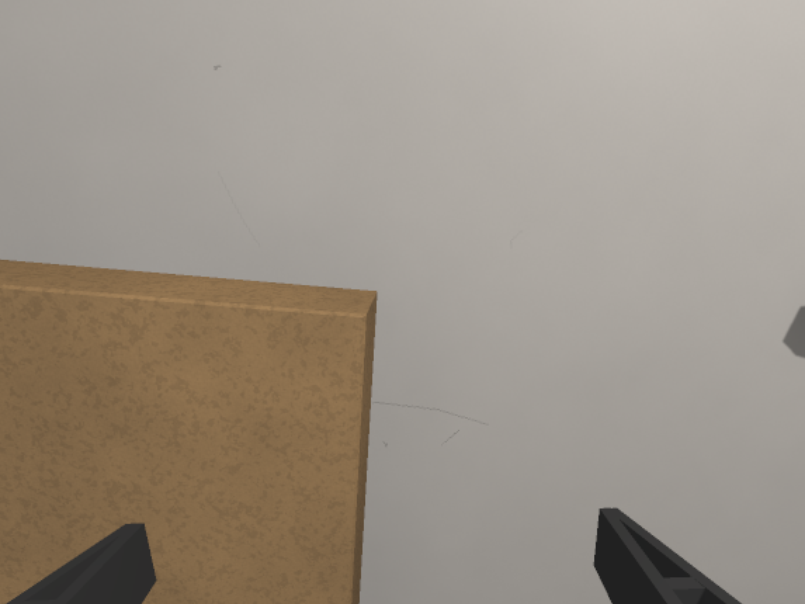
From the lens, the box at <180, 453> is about 5.0 inches away.
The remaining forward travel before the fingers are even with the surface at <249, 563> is 1.1 inches.
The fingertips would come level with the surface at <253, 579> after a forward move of 1.1 inches.
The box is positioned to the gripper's left.
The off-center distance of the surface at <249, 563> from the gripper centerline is 1.7 inches to the left.
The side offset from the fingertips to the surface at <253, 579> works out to 1.6 inches to the left.
